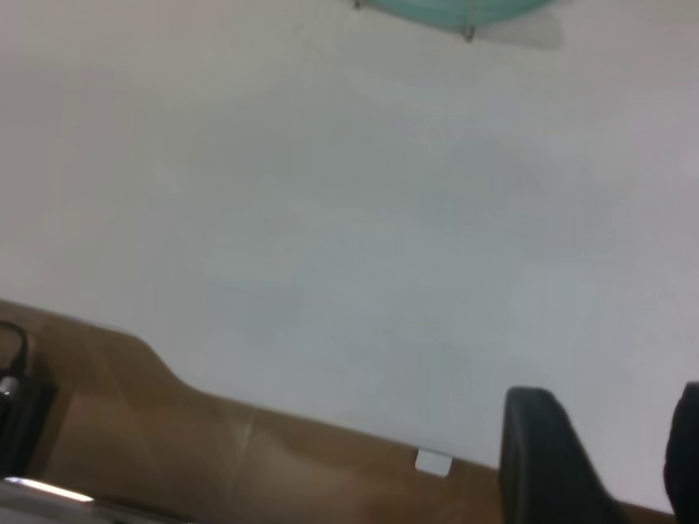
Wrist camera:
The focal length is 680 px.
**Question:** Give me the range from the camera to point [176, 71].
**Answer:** Point [176, 71] sits about 48.1 centimeters away.

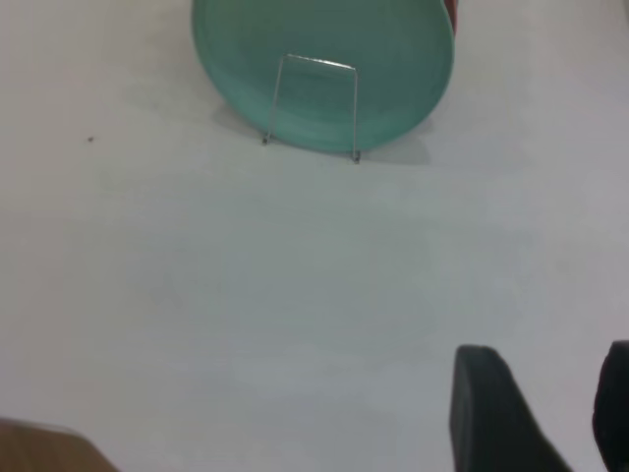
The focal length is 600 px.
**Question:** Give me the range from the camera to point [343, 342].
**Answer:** Point [343, 342] sits about 44.5 centimeters away.

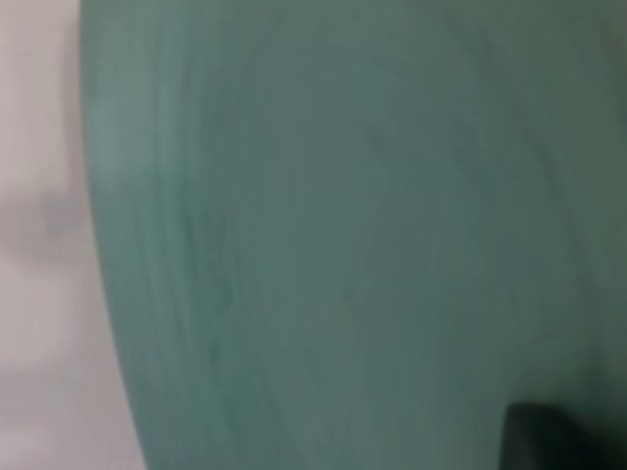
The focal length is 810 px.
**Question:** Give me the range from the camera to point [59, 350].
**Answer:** Point [59, 350] sits about 34.7 centimeters away.

